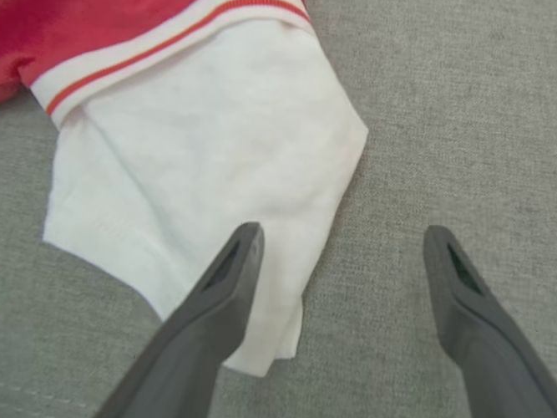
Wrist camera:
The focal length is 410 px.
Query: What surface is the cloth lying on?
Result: It is lying on a grey, woven fabric surface.
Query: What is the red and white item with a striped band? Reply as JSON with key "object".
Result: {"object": "garment"}
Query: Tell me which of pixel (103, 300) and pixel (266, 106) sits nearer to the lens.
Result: pixel (266, 106)
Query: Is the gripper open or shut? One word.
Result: Open
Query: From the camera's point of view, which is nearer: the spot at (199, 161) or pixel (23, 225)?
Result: the spot at (199, 161)
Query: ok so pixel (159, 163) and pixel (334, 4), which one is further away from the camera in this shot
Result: pixel (334, 4)
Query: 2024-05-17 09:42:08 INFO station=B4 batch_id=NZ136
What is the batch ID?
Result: The batch ID is NZ136.
